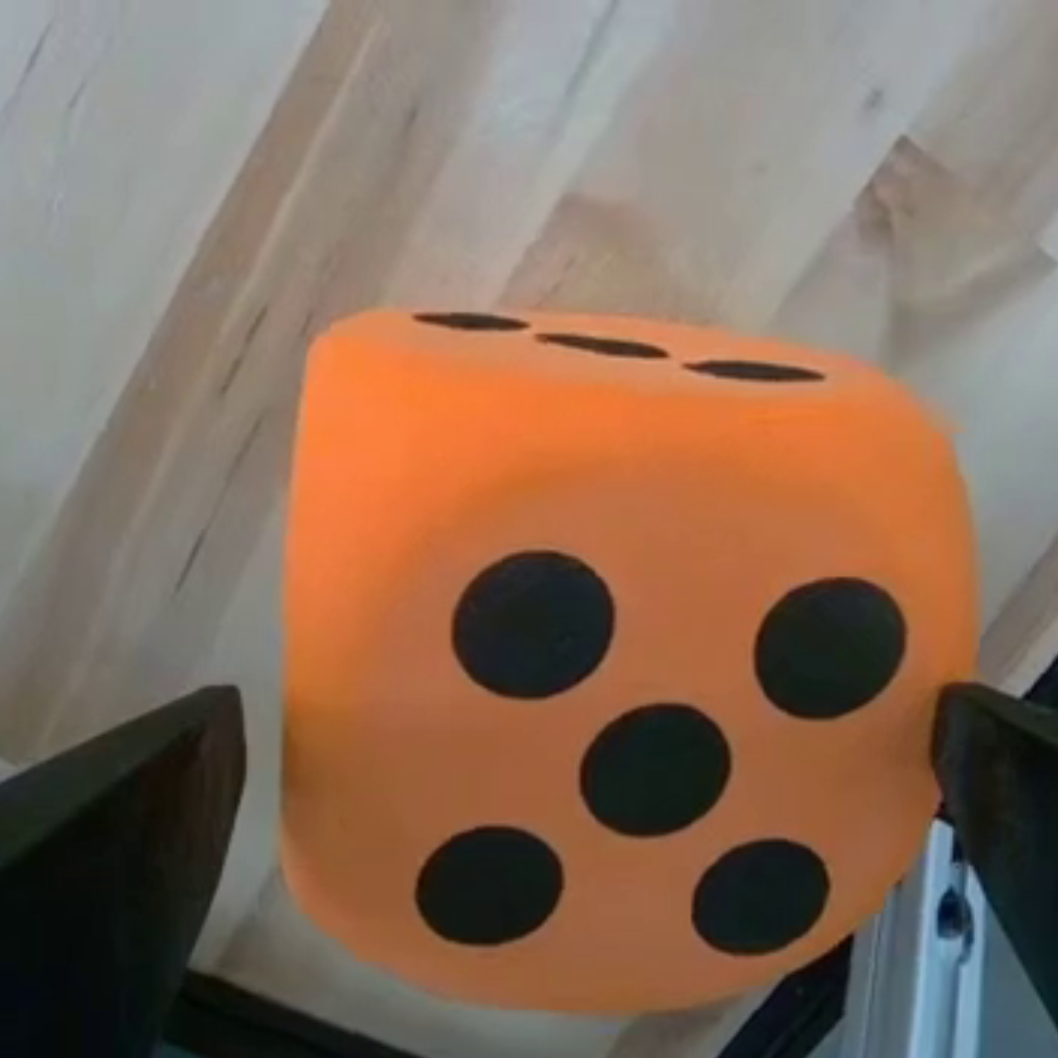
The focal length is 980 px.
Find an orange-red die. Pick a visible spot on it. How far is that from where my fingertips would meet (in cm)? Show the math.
Where the fingertips would meet: pixel (597, 719), depth: about 11.0 cm
Orange-red die: pixel (629, 551), depth: about 9.6 cm
Forward = object depth - fingertip depth = 9.6 - 11.0 = -1.4 cm
Right of the fingertips: about 0.2 cm
Down from the fingertips: about -1.9 cm
Straight-line distance = sqrt(forward^2 + right^2 + down^2) = sqrt((-1.4)^2 + 0.2^2 + (-1.9)^2) = 2.4 cm
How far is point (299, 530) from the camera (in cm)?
9.9
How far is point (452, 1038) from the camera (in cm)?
22.3
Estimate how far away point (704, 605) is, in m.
0.10
